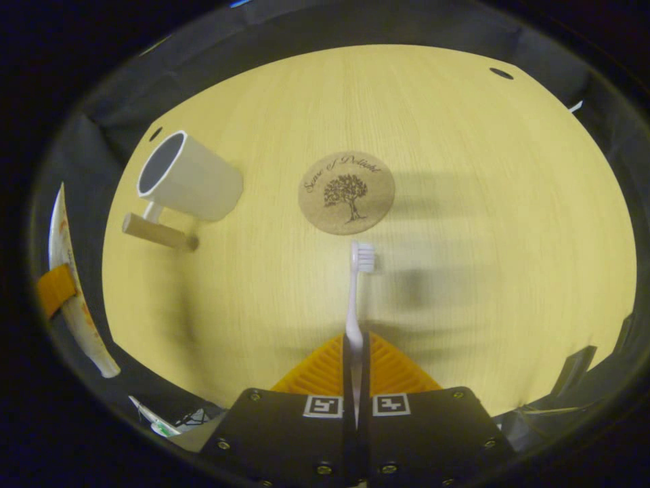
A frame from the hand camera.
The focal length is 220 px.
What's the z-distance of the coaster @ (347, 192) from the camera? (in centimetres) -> About 22.5 centimetres.
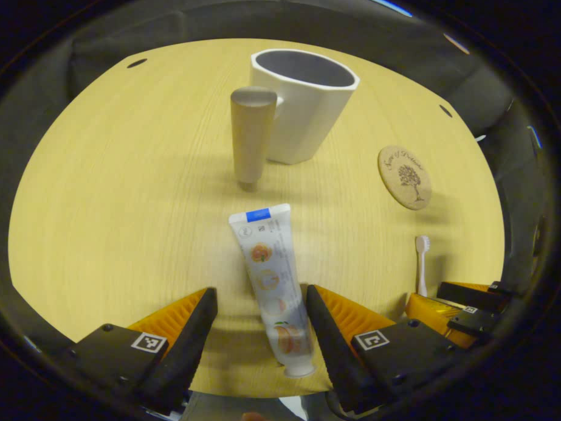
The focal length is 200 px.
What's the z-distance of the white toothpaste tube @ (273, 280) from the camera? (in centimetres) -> About 14.4 centimetres.
